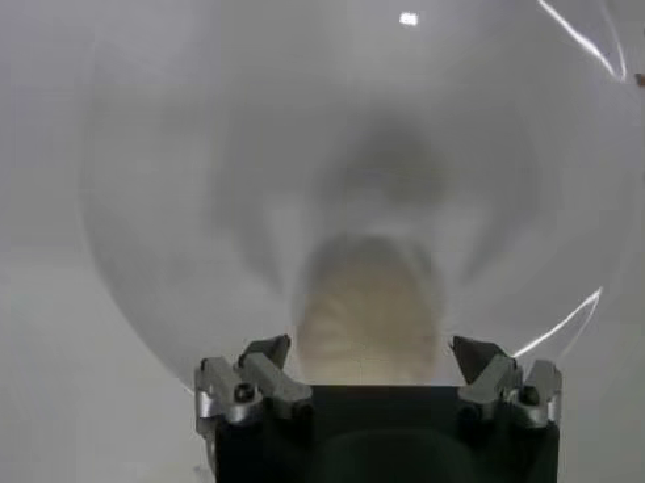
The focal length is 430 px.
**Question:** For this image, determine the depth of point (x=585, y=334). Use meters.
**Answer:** Around 0.267 m

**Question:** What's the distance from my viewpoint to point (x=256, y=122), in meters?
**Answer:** Around 0.250 m

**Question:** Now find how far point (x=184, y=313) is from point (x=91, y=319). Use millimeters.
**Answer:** Around 54 mm

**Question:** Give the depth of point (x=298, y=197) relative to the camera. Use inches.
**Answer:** Around 10.0 in

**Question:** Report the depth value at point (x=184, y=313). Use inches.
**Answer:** Around 10.2 in

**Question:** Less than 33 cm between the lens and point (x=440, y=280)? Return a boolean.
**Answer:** True

